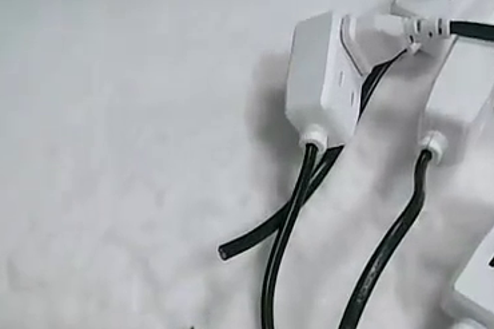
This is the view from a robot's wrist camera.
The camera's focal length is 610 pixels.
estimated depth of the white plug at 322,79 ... 20.8 cm
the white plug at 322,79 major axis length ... 5.0 cm
